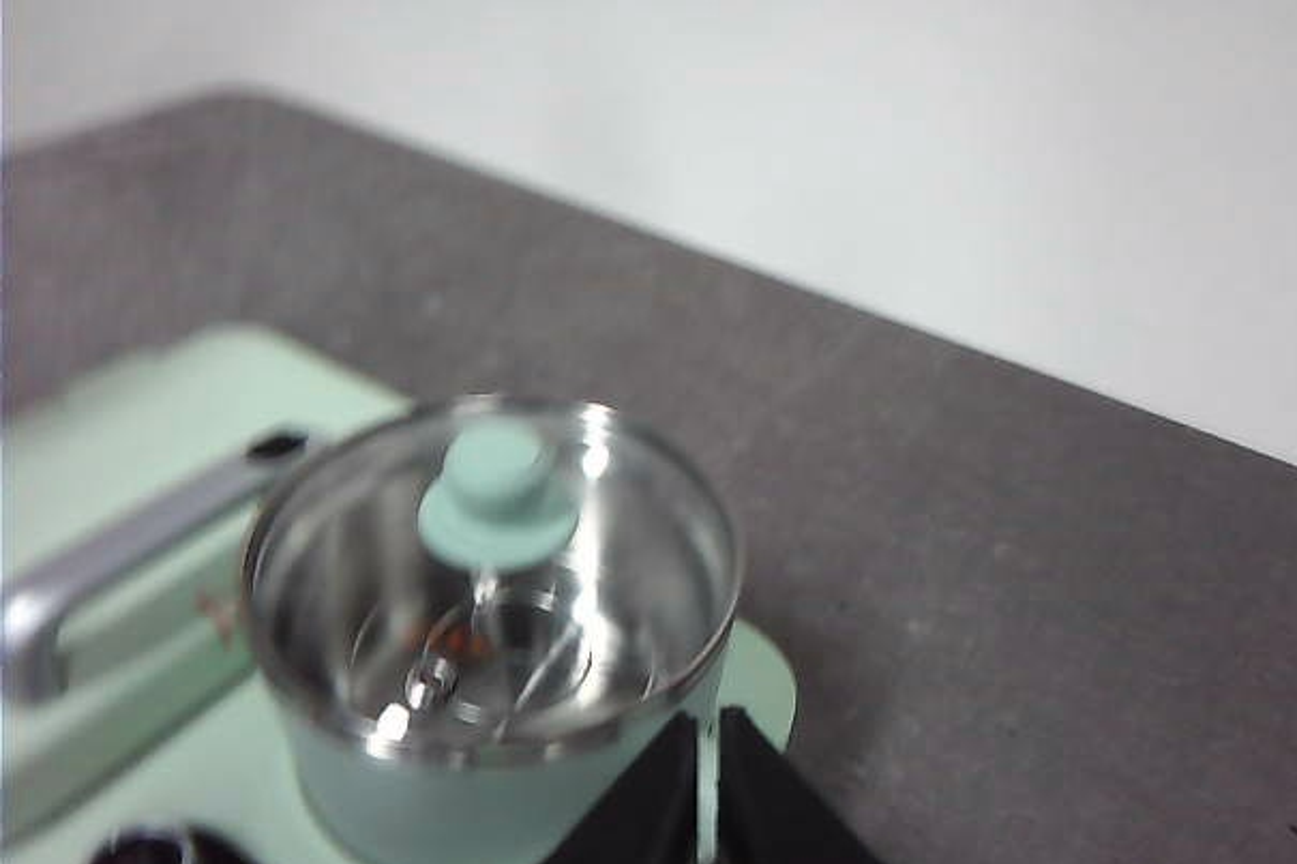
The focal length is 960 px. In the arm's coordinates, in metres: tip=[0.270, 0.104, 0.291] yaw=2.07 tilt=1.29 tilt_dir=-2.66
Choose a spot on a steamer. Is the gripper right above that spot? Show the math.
Steamer: at (494, 622)
Spot straight below the gripper: below the image
Offset right in the image ≈ -0.068 m
Offset up in the image ≈ 0.174 m
Image right, in the arm's axes = (cos(yaw), sin(yaw)) = (cos(2.07), sin(2.07)) = (-0.479, 0.878)
Image up, in the arm's axes = (-sin(yaw), cos(yaw)) = (-0.878, -0.479)
Move = offset right × image right + offset up × image up = -0.068 × (-0.479, 0.878) + 0.174 × (-0.878, -0.479) = (-0.120, -0.143) m
Target = tip + move = (0.270, 0.104) + (-0.120, -0.143) = (0.150, -0.039) m
Distance to move = √((-0.120)² + (-0.143)²) = 0.187 m
Lined up (within 0.02 m)? 0.187 ≥ 0.02, so no
